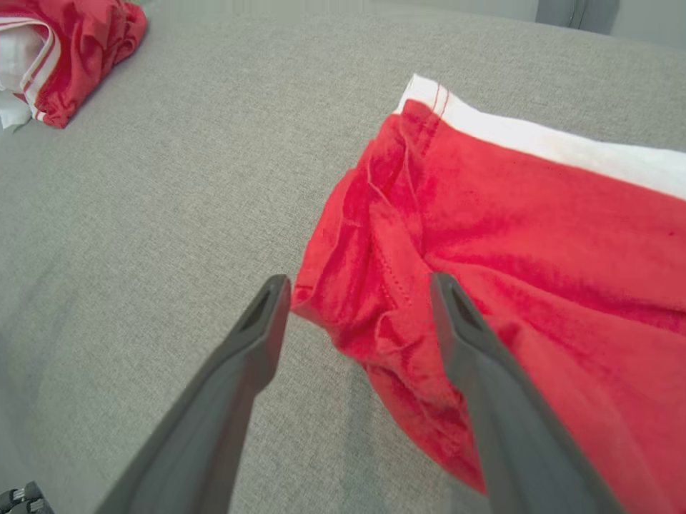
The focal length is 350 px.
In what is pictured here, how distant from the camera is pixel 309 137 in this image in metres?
0.255

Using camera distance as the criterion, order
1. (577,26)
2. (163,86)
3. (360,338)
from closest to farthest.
(360,338), (163,86), (577,26)

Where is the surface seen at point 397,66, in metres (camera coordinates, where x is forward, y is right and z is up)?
(0.270, 0.042, 0.148)

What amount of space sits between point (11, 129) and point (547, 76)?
0.582 metres

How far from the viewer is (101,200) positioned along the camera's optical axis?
0.292 meters

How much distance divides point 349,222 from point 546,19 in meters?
0.584

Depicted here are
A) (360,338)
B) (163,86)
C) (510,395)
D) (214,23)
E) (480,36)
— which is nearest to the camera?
(510,395)

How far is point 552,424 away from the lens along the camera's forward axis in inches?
2.43

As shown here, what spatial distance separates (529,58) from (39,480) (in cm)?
44.9

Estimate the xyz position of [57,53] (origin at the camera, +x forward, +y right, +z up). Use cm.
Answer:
(35.0, -29.7, 21.2)

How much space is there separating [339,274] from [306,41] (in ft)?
0.900

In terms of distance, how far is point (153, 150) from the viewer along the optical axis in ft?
0.980

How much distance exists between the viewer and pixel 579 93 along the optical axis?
221 millimetres

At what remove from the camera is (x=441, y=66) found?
0.261 m

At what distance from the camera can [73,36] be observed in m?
0.350

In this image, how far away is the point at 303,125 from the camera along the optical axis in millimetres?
262

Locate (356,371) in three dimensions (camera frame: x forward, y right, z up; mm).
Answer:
(177, 7, -58)

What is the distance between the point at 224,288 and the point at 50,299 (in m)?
0.164

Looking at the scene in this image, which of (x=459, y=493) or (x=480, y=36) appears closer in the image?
(x=459, y=493)

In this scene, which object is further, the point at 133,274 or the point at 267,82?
the point at 267,82

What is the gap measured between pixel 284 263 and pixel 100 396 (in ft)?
0.487

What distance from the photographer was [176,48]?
374mm

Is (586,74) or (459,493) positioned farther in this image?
(586,74)
